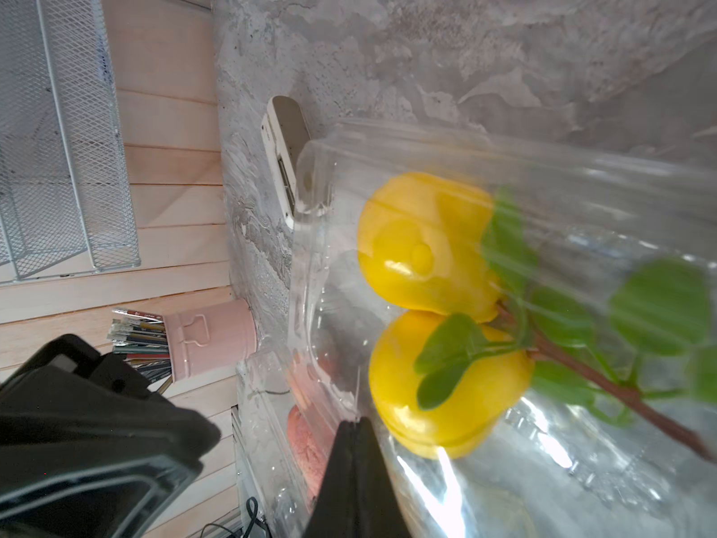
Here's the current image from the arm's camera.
Q1. In three-dimensional space, how far apart are the point at <20, 188> and the point at <398, 482>? (Unit: m) Just the number.
A1. 0.483

Q2. Let me check the distance from the point at <135, 318> to the point at <606, 514>. (Unit: m) Just the number.
A2. 0.472

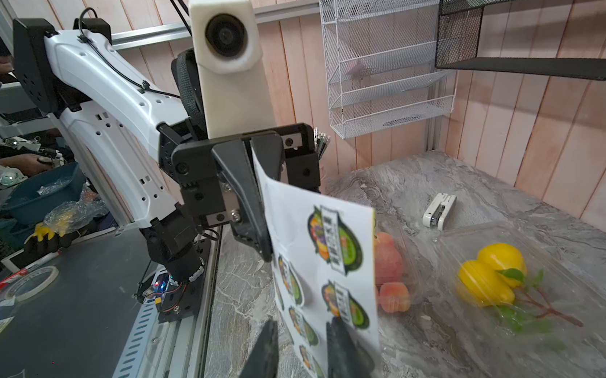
Q3. In three-dimensional space, how far apart are the point at <243, 321> and the point at <132, 370>? (Unit: m) Just the number.
A3. 0.174

Q4. Let me check the distance from the point at <493, 238> to the point at <522, 215>. (Unit: m) Just the number.
A4. 0.138

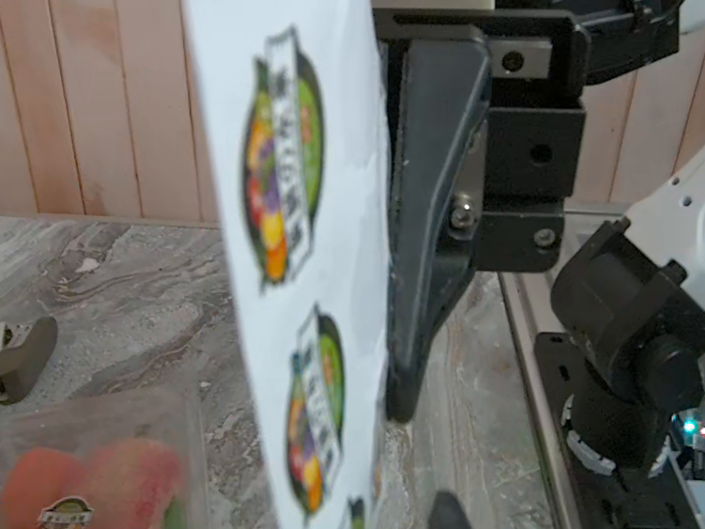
Q5. In three-dimensional space, how far apart are the point at <151, 85> and the point at <2, 184>? (Unit: m) Just the number.
A5. 0.215

Q6. Let me check the distance from the point at <20, 166> to the point at <170, 142>. (Unit: m) Just the number.
A6. 0.173

